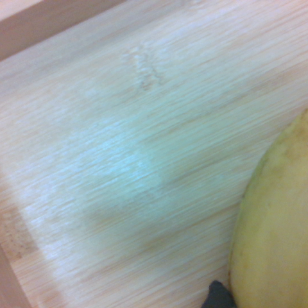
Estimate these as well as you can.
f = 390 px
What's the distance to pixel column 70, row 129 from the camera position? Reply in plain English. Its depth is about 15.1cm.
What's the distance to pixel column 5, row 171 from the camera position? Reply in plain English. Its depth is about 15.1cm.
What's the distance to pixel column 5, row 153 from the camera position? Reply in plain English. Its depth is about 15.1cm.
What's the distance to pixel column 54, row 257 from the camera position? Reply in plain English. Its depth is about 15.0cm.
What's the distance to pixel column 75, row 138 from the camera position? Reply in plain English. Its depth is about 15.1cm.
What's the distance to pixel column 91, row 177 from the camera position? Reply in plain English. Its depth is about 15.1cm.
